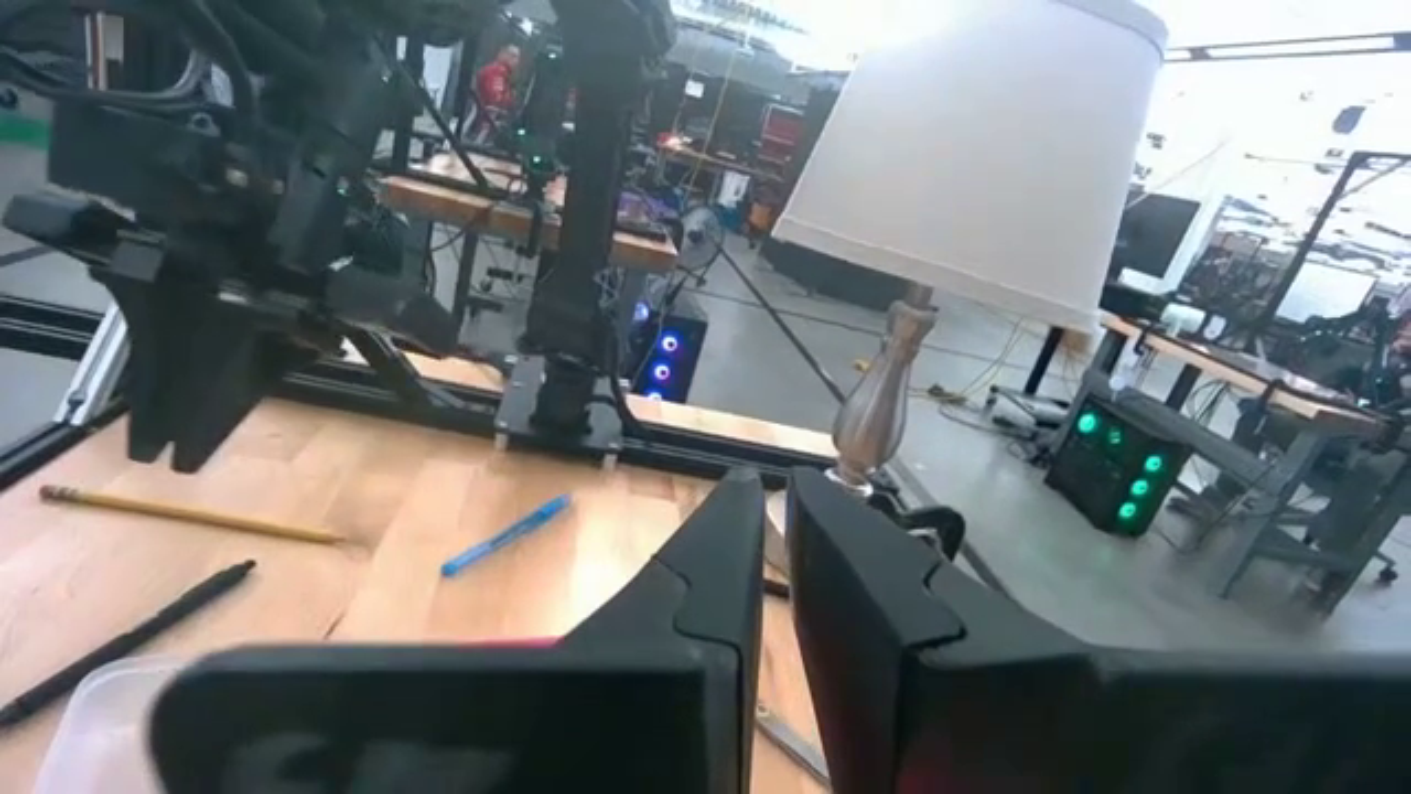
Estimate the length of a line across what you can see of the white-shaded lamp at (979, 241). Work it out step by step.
True span ≈ 22.6 cm
Opposite edges: (795, 194), (1102, 273)
Apparent span = √((1102 − 795)² + (273 − 194)²) = 317 px
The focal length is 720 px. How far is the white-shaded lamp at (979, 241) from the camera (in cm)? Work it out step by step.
Distance = focal length × true span / apparent span = 720 × 22.6 / 317 = 51.3 cm
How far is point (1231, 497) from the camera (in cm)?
342.6
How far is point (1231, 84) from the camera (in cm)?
417.3
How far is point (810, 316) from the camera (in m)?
5.29
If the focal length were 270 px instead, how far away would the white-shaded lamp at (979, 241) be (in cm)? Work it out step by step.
Distance = focal length × true span / apparent span = 270 × 22.6 / 317 = 19.2 cm
